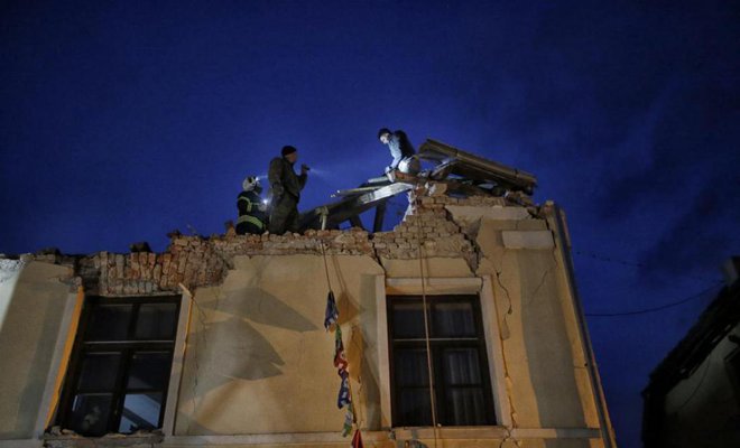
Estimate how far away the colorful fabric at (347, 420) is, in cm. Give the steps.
Endpoints: (350, 403), (346, 436)
Actual span ≈ 37.6 cm
Span in pixels = √((350 - 346)² + (436 - 403)²) = 33 px
Focal length ≈ 550 px
Depth = focal length · actual span / span in pixels = 550 · 37.6 / 33 = 626.7 cm
